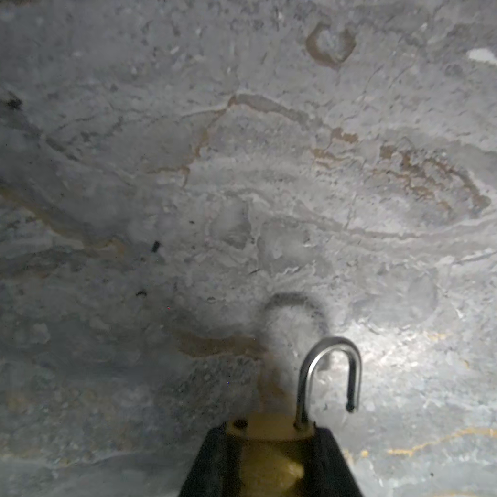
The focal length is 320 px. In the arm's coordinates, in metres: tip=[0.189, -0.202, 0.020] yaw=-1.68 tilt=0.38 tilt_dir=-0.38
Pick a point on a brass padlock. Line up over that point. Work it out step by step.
Brass padlock: pixel (269, 438)
Where the gripper would land: (270, 454)
Error right in the image ≈ -0.001 m
Error up in the image ≈ 0.009 m
Image right, in the arm's axes = (cos(yaw), sin(yaw)) = (cos(-1.68), sin(-1.68)) = (-0.109, -0.994)
Image up, in the arm's axes = (-sin(yaw), cos(yaw)) = (0.994, -0.109)
Move = error right × image right + error up × image up = -0.001 × (-0.109, -0.994) + 0.009 × (0.994, -0.109) = (0.009, 0.000) m
Target = tip + move = (0.189, -0.202) + (0.009, 0.000) = (0.198, -0.202) m
Length of the move = √(0.009² + 0.000²) = 0.009 m
Already lined up (within 0.02 m)? 0.009 < 0.02, so yes
